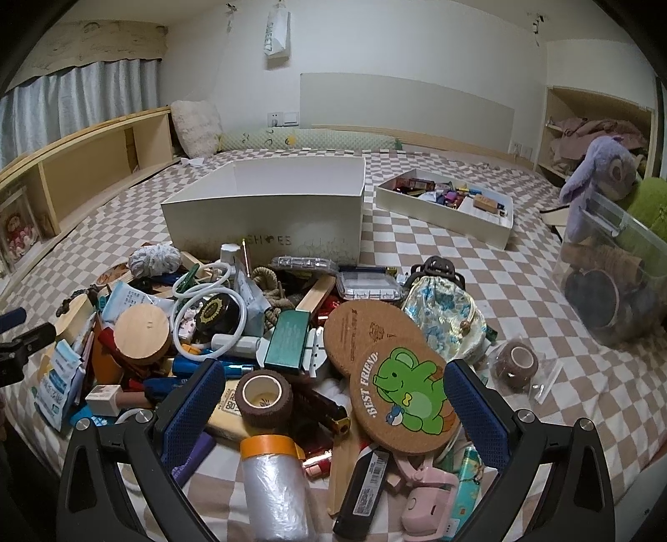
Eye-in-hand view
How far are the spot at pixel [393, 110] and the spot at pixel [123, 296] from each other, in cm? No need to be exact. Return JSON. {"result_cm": 133}
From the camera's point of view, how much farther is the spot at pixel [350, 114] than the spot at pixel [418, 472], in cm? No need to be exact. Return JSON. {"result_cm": 95}
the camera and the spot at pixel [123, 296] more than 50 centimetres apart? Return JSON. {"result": false}
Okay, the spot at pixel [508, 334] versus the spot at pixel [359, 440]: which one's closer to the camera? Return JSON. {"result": "spot at pixel [359, 440]"}
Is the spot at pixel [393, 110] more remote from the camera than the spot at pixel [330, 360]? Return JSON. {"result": true}
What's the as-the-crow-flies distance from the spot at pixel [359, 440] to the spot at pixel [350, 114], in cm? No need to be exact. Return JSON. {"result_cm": 135}
